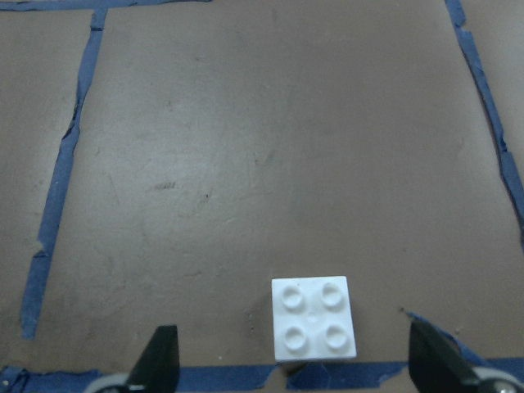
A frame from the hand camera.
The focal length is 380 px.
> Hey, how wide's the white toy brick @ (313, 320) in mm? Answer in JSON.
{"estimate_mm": 31}
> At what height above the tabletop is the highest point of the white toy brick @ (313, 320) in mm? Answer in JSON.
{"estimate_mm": 24}
